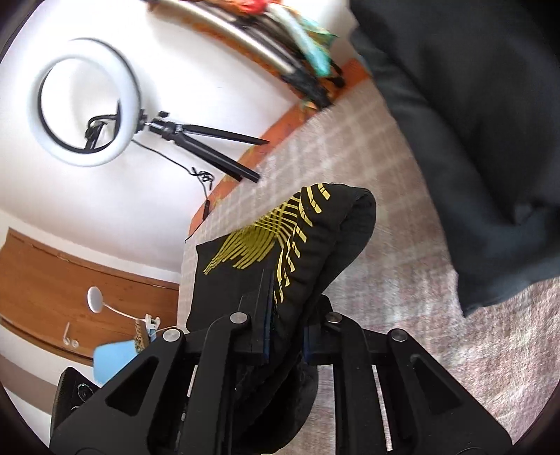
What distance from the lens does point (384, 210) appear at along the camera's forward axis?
0.513ft

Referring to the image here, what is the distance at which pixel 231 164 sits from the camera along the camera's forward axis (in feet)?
1.07

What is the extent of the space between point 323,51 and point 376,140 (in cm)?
12.6

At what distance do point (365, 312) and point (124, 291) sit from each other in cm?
174.7

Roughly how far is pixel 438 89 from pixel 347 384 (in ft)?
0.48

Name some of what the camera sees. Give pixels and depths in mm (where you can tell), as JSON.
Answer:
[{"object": "cloth", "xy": [315, 245], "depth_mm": 93}, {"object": "tripod", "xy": [84, 101]}]

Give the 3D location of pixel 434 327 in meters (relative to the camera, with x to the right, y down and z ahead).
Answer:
(0.096, 0.066, 0.099)

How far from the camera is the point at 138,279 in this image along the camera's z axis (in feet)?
4.72

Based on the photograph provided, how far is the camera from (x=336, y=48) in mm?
229

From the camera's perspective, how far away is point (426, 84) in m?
0.09

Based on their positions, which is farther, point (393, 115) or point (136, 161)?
point (136, 161)

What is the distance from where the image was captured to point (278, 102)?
1.102ft

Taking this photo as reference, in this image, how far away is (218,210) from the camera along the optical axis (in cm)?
46.7

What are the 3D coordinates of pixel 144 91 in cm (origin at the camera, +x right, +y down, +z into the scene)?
(-24.3, -23.4, 27.7)

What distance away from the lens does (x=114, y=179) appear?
1.645 ft

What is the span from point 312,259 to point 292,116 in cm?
30.8

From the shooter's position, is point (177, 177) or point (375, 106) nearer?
point (375, 106)

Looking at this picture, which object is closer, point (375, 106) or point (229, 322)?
point (229, 322)
